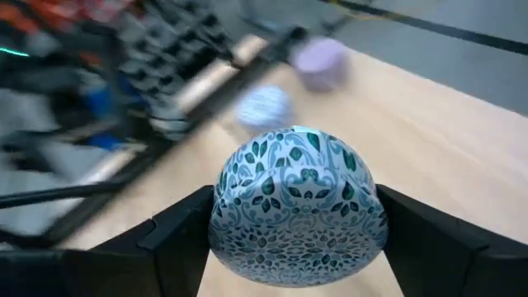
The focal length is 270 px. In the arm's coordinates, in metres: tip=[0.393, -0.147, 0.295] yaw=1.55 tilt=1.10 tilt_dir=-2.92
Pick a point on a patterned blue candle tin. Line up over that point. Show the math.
Patterned blue candle tin: at (295, 200)
Going straight down, the gripper lands at: (291, 194)
Offset right in the image ≈ 0.010 m
Offset up in the image ≈ -0.018 m
Image right, in the arm's axes = (cos(yaw), sin(yaw)) = (cos(1.55), sin(1.55)) = (0.021, 1.000)
Image up, in the arm's axes = (-sin(yaw), cos(yaw)) = (-1.000, 0.021)
Move = offset right * image right + offset up * image up = 0.010 * (0.021, 1.000) + (-0.018) * (-1.000, 0.021) = (0.018, 0.010) m
New position = tip + move = (0.393, -0.147) + (0.018, 0.010) = (0.411, -0.137) m
Distance to move = sqrt(0.018^2 + 0.010^2) = 0.021 m
Lined up already (within 0.02 m)? 0.021 >= 0.02, so no
